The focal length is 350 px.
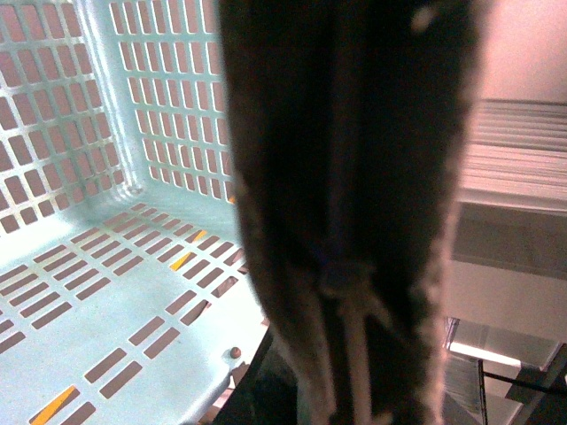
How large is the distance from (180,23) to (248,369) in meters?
0.255

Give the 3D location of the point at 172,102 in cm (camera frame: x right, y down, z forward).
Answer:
(-9.0, -9.4, 28.8)

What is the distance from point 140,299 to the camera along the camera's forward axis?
0.788 feet

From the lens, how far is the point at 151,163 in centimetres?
33.0

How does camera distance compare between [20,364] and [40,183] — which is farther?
[40,183]

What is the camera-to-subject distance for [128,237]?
29.5 cm

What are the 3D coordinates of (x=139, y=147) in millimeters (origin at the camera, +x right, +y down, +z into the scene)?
(-133, -65, 326)

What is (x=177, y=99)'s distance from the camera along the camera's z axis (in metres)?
0.284

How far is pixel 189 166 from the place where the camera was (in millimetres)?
312

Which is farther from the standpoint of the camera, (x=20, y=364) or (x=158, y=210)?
(x=158, y=210)

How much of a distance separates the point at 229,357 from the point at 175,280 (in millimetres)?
78

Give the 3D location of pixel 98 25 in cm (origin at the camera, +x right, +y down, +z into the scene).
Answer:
(-14.4, -15.1, 27.4)

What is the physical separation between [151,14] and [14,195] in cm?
17.2

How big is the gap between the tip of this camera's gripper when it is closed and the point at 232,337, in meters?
0.126

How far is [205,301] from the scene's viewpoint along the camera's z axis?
0.773 ft

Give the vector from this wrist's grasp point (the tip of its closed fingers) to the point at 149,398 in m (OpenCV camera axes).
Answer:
(-0.079, 0.074, 0.082)

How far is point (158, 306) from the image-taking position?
0.769 feet

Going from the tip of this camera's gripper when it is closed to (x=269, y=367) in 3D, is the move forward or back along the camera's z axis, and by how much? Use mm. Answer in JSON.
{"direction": "back", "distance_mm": 27}

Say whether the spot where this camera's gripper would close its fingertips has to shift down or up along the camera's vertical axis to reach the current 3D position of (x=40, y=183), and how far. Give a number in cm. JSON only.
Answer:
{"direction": "up", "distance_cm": 4.8}

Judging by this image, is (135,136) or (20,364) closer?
(20,364)

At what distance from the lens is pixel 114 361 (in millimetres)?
202

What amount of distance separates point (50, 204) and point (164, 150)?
103 millimetres

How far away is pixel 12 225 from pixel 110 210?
0.074 metres

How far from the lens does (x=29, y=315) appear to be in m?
0.233

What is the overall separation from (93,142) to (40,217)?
0.075 m
